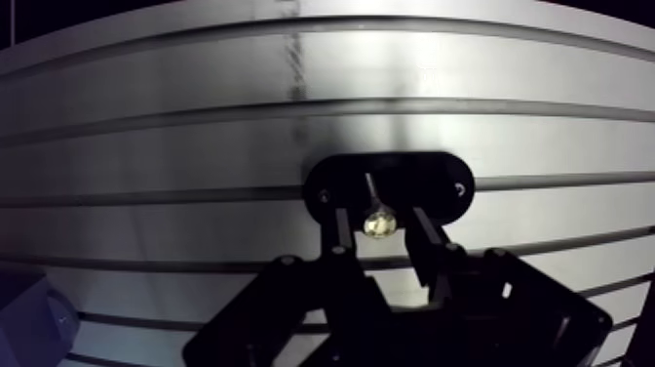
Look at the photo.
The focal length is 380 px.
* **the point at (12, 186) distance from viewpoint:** 23.0 centimeters
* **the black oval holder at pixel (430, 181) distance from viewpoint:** 20.9 centimeters
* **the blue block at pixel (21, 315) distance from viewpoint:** 20.8 centimeters
